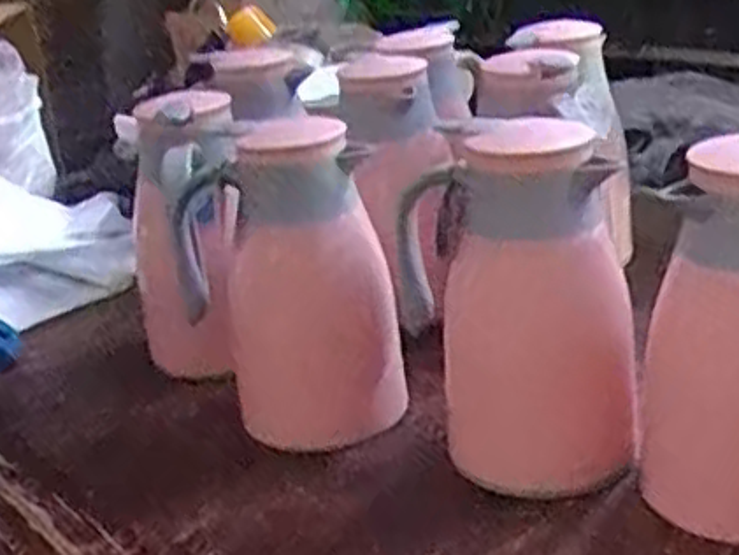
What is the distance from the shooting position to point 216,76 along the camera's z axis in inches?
43.96

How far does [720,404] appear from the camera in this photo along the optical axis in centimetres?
68.3

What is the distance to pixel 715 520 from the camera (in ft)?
2.284

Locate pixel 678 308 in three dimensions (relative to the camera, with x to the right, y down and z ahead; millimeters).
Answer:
(200, 20, 679)

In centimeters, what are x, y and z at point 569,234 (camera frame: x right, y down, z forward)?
(13.5, -2.9, 70.7)

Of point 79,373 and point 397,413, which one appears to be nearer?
point 397,413

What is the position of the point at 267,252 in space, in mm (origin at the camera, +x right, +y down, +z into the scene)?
(-80, -20, 815)

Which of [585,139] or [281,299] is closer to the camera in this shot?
[585,139]

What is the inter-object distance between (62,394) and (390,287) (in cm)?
41.9

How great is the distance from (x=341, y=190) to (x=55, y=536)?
0.335m

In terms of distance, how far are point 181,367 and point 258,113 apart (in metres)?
0.278

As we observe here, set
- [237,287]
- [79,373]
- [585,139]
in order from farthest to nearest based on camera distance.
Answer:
1. [79,373]
2. [237,287]
3. [585,139]

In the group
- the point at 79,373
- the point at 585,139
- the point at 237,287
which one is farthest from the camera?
the point at 79,373

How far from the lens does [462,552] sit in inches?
27.49

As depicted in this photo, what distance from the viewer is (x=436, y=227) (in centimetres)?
76.0

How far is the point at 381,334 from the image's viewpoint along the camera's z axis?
853mm

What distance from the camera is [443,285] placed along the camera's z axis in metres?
0.769

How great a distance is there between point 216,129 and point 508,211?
0.302m

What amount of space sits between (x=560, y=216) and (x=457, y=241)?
0.264ft

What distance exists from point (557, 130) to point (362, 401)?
0.958ft

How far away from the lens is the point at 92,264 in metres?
1.444

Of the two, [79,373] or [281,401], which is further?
[79,373]

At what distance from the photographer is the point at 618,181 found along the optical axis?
106.4 centimetres
